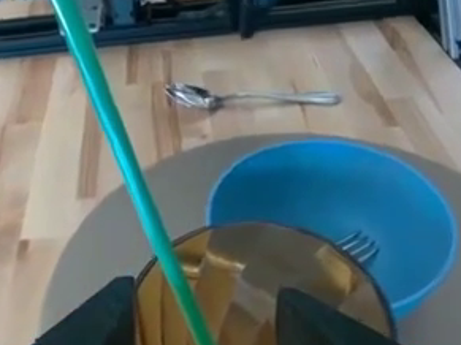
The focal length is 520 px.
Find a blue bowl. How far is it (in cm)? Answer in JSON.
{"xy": [333, 189], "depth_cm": 38.1}
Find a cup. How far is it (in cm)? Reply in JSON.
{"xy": [244, 260], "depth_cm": 20.3}
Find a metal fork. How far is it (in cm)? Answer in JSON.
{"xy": [357, 239], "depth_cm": 37.5}
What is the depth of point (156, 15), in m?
0.670
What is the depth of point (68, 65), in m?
0.629
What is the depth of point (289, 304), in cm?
9.6
